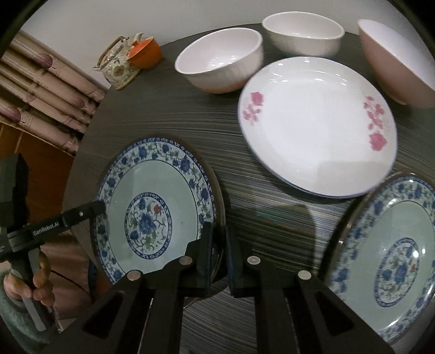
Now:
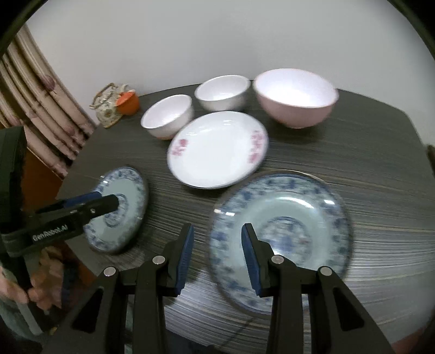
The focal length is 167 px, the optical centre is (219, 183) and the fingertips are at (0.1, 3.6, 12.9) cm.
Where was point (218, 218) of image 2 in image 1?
[346, 248]
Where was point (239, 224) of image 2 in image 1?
[363, 252]
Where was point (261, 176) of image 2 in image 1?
[396, 178]
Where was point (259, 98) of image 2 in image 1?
[371, 49]
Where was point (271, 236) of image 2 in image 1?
[391, 266]
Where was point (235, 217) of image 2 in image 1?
[361, 242]
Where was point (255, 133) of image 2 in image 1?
[368, 100]
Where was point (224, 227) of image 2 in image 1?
[348, 260]
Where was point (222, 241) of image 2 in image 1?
[344, 281]
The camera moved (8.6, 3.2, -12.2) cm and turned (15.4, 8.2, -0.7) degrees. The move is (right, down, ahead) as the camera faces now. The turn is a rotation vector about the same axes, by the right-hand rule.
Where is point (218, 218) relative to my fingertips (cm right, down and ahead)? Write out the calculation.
In image 1: (346, 248)
Lens distortion: too large to triangulate
Estimated depth ≈ 21.2 cm
Right of the camera = (x − centre x) × depth / focal length = (218 − 219) × 21.2 / 167 = -0.1 cm
Down from the camera = (y − centre y) × depth / focal length = (218 − 183) × 21.2 / 167 = 4.4 cm
From the fingertips = (right, down, depth) − fingertips = (-0.1, 4.4, 21.2) − (0.1, 3.6, 12.9) = (-0.2, 0.8, 8.3) cm
Between the fingers? no
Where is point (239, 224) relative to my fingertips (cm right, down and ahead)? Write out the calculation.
In image 1: (363, 252)
Lens distortion: too large to triangulate
Estimated depth ≈ 21.2 cm
Right of the camera = (x − centre x) × depth / focal length = (239 − 219) × 21.2 / 167 = 2.5 cm
Down from the camera = (y − centre y) × depth / focal length = (224 − 183) × 21.2 / 167 = 5.2 cm
From the fingertips = (right, down, depth) − fingertips = (2.5, 5.2, 21.2) − (0.1, 3.6, 12.9) = (2.4, 1.6, 8.3) cm
Between the fingers? no
